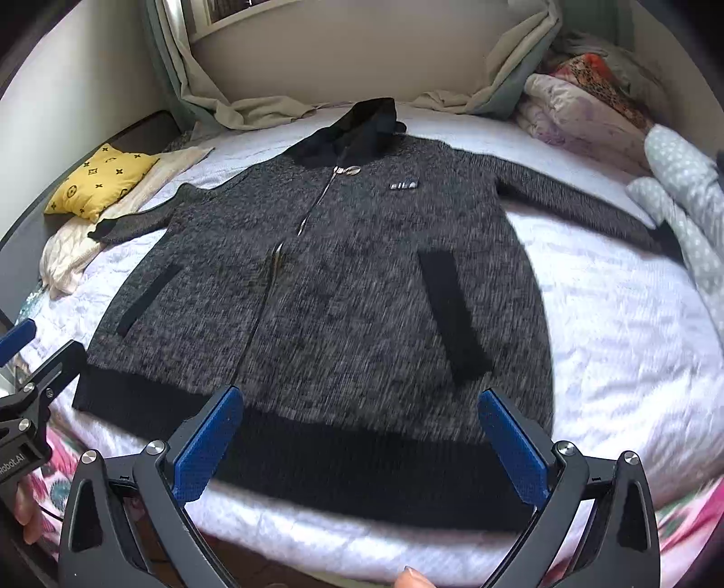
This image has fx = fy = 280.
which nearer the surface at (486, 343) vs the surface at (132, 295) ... the surface at (486, 343)
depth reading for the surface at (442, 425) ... 162 millimetres
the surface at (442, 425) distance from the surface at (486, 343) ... 69 millimetres
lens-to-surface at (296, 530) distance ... 138 millimetres
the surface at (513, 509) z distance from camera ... 117 millimetres
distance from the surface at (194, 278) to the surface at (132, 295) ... 112 millimetres
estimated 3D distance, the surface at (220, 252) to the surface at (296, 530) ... 308 millimetres
